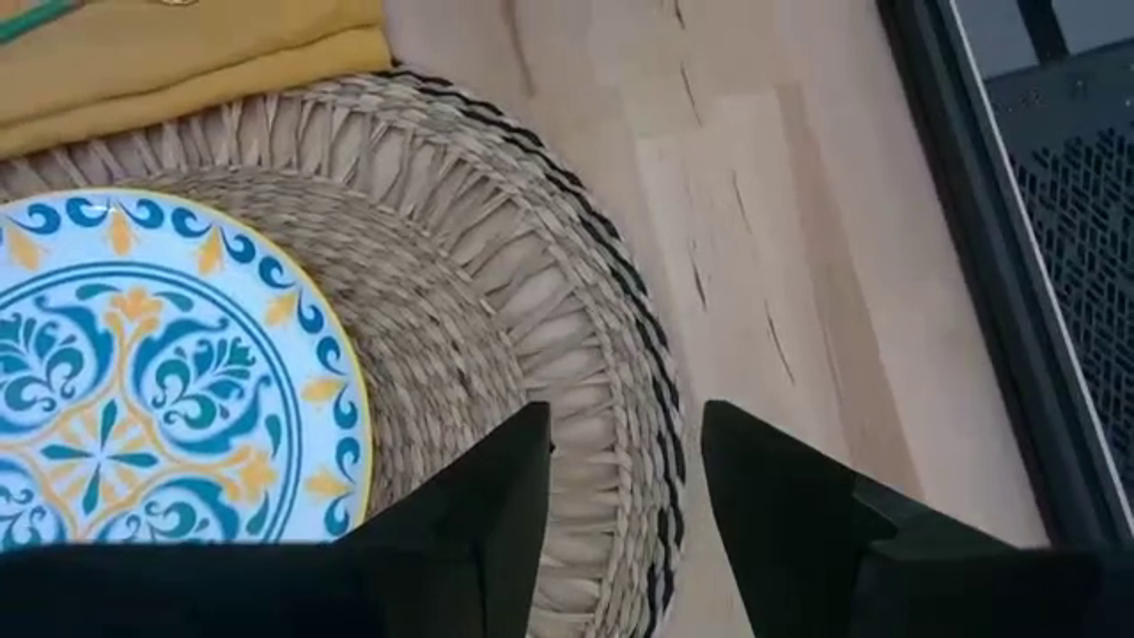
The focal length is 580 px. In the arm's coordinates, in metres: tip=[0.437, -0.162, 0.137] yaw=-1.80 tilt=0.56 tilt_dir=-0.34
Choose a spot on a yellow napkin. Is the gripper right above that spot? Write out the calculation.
Yellow napkin: pixel (132, 62)
Spot straight below the gripper: (576, 431)
Gap right in the picture ≈ -0.188 m
Gap up in the picture ≈ 0.148 m
Picture right, in the arm's axes = (cos(yaw), sin(yaw)) = (cos(-1.80), sin(-1.80)) = (-0.227, -0.974)
Picture up, in the arm's axes = (-sin(yaw), cos(yaw)) = (0.974, -0.227)
Move = gap right × picture right + gap up × picture up = -0.188 × (-0.227, -0.974) + 0.148 × (0.974, -0.227) = (0.187, 0.150) m
New position = tip + move = (0.437, -0.162) + (0.187, 0.150) = (0.624, -0.012) m
Length of the move = √(0.187² + 0.150²) = 0.240 m
Lined up (within 0.02 m)? 0.240 ≥ 0.02, so no
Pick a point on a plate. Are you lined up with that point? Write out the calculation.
Plate: pixel (186, 415)
Spot straight below the gripper: (576, 431)
Gap right in the picture ≈ -0.152 m
Gap up in the picture ≈ 0.005 m
Picture right, in the arm's axes = (cos(yaw), sin(yaw)) = (cos(-1.80), sin(-1.80)) = (-0.227, -0.974)
Picture up, in the arm's axes = (-sin(yaw), cos(yaw)) = (0.974, -0.227)
Move = gap right × picture right + gap up × picture up = -0.152 × (-0.227, -0.974) + 0.005 × (0.974, -0.227) = (0.039, 0.147) m
New position = tip + move = (0.437, -0.162) + (0.039, 0.147) = (0.476, -0.015) m
Length of the move = √(0.039² + 0.147²) = 0.152 m
Lined up (within 0.02 m)? 0.152 ≥ 0.02, so no
